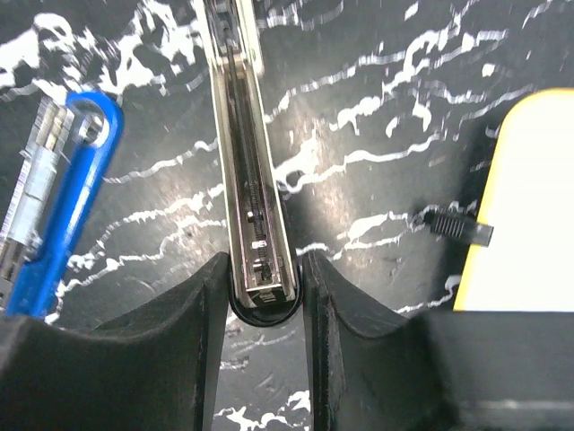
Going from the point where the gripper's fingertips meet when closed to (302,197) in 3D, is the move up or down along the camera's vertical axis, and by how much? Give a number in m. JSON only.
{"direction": "up", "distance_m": 0.031}

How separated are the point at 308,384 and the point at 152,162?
0.18 m

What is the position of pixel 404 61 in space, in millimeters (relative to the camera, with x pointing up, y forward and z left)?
(97, 215, -72)

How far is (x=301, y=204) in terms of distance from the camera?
22.6 cm

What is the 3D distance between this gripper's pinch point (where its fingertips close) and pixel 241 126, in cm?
6.5

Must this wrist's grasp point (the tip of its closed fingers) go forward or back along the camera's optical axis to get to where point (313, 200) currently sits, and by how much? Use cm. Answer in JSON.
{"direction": "forward", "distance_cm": 7.6}

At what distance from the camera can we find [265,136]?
0.17 metres

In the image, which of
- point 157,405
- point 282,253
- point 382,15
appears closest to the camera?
point 157,405

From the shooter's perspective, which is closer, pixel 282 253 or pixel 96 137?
pixel 282 253

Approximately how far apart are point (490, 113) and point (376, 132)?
0.238 feet

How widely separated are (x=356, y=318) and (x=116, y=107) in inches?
8.00

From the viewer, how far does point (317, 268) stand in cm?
11.8

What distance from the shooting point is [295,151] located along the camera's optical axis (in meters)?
0.22

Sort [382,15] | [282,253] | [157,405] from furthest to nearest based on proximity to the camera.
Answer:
[382,15], [282,253], [157,405]

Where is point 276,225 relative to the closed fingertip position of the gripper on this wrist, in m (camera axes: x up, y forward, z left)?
(0.014, 0.000, -0.003)

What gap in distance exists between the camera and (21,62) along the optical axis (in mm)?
214

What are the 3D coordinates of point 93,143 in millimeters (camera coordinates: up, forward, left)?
(46, 212, 117)

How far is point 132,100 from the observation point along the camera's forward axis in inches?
8.56

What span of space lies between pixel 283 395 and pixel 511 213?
0.603 ft

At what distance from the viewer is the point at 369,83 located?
0.711 ft

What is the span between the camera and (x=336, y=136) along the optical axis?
0.22 meters

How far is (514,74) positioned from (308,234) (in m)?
0.16

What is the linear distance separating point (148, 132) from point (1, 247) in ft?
0.35

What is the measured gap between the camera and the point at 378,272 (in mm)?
232

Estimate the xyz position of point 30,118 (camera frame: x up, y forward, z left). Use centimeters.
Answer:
(6.3, 21.9, 16.2)

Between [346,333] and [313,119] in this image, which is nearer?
[346,333]

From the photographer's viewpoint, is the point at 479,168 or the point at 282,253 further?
the point at 479,168
